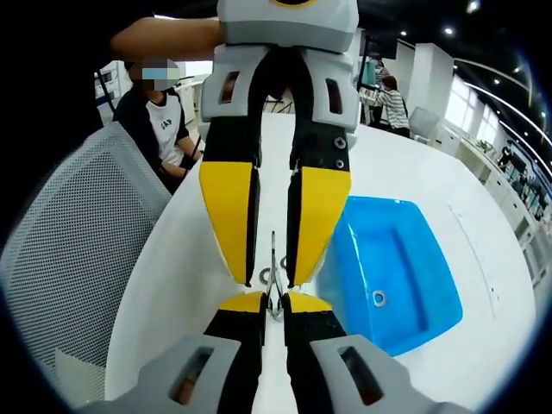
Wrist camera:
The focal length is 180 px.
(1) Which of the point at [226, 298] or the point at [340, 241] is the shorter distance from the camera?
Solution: The point at [226, 298], it seems.
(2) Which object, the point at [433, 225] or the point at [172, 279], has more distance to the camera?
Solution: The point at [433, 225].
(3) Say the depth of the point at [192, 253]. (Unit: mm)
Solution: It's 191 mm away.
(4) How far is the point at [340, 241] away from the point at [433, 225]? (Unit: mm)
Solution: Straight line: 222 mm.
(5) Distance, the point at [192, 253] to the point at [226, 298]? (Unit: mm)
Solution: Best guess: 69 mm.
